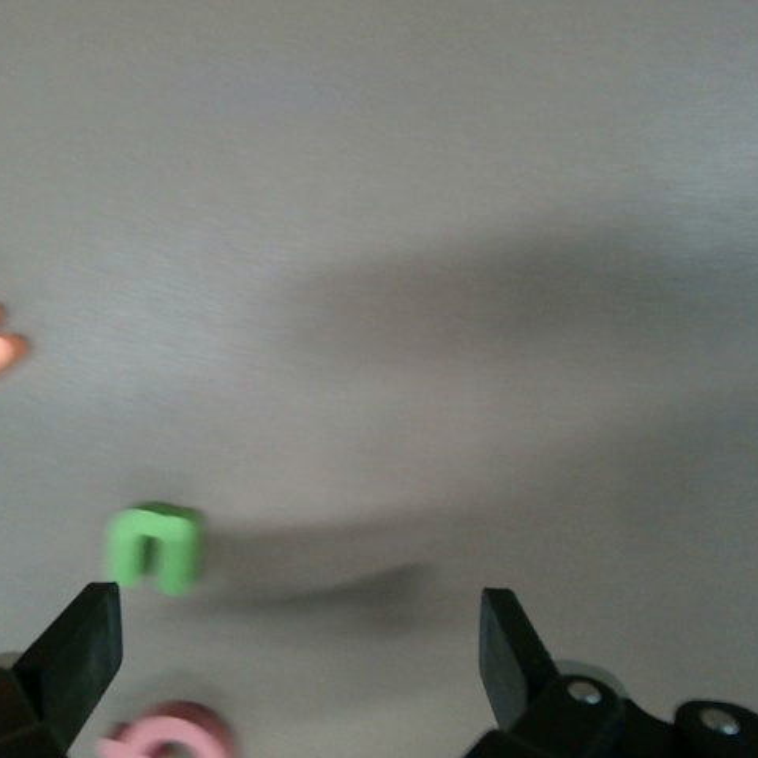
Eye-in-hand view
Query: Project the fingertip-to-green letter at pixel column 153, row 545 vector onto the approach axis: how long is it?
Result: 2 centimetres.
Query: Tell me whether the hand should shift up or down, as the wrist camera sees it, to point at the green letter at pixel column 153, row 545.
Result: Up.
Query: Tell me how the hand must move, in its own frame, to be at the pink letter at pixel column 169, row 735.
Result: 4 centimetres to the left, 4 centimetres down, 1 centimetre forward.
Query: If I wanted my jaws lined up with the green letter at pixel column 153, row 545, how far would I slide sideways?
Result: 4 centimetres to the left.
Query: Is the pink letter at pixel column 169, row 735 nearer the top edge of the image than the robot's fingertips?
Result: No.
